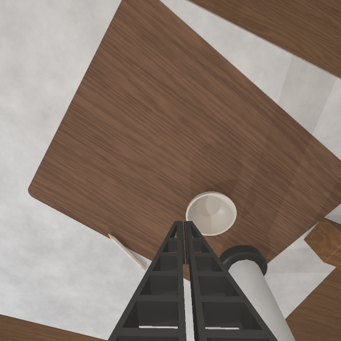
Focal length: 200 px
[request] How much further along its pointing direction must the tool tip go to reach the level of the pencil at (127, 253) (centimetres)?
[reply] roughly 18.2 centimetres
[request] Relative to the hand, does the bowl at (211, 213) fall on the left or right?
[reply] right
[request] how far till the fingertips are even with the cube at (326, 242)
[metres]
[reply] roughly 0.159 metres
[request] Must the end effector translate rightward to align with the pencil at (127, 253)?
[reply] no
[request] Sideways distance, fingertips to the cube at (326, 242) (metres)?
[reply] 0.246 metres to the right
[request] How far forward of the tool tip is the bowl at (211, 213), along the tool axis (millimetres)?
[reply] roughly 188 millimetres
